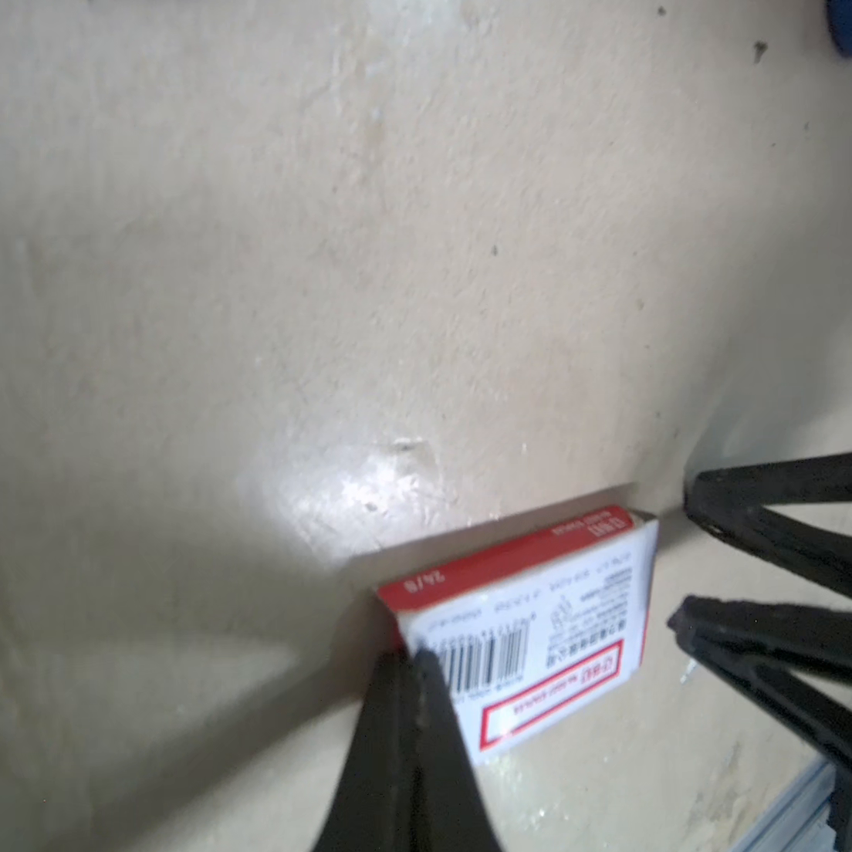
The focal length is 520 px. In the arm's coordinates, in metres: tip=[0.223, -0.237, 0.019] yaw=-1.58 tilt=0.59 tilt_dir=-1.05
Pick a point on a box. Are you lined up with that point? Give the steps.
Box: pixel (530, 615)
Going straight down, the gripper lands at: (378, 655)
Offset right in the image ≈ 0.029 m
Offset up in the image ≈ 0.005 m
Image right, in the arm's axes = (cos(yaw), sin(yaw)) = (cos(-1.58), sin(-1.58)) = (-0.009, -1.000)
Image up, in the arm's axes = (-sin(yaw), cos(yaw)) = (1.000, -0.009)
Move = offset right * image right + offset up * image up = 0.029 * (-0.009, -1.000) + 0.005 * (1.000, -0.009) = (0.005, -0.029) m
Target = tip + move = (0.223, -0.237) + (0.005, -0.029) = (0.228, -0.266) m
Distance to move = sqrt(0.005^2 + (-0.029)^2) = 0.029 m
Lined up (within 0.02 m)? 0.029 >= 0.02, so no
